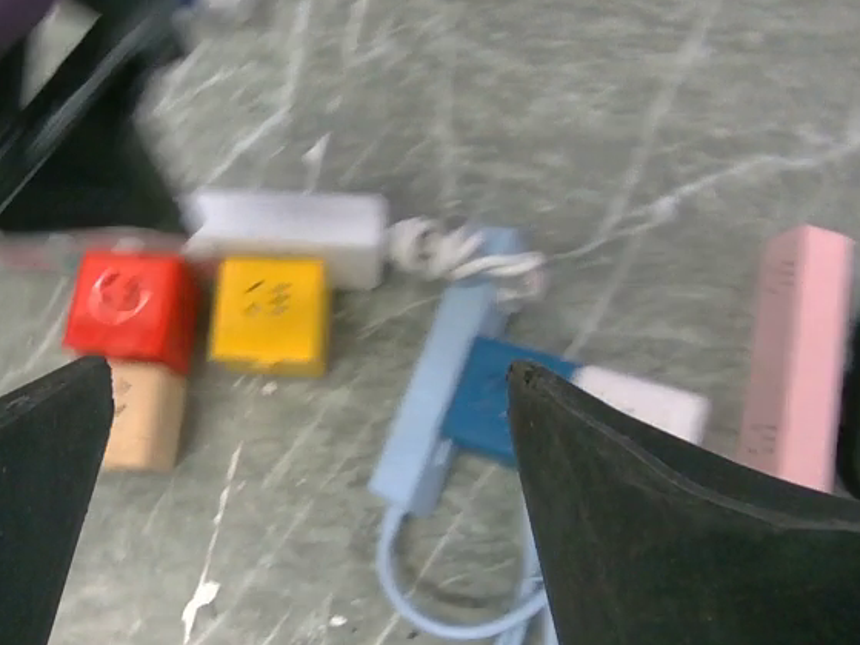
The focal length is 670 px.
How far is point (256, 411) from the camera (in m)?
0.42
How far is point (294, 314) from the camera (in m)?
0.37
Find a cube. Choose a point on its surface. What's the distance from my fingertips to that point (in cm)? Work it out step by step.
Where the fingertips would meet: pixel (306, 368), depth ≈ 14.9 cm
Cube: pixel (273, 288), depth ≈ 37.5 cm
Ahead = object depth - fingertip depth = 37.5 - 14.9 = 22.6 cm
Right of the fingertips ≈ -2.7 cm
Down from the fingertips ≈ -1.7 cm
Straight-line distance = √(ahead² + right² + down²) = √(22.6² + (-2.7)² + (-1.7)²) = 22.8 cm
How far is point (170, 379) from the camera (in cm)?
39.0
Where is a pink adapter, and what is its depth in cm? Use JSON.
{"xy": [802, 302], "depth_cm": 37.4}
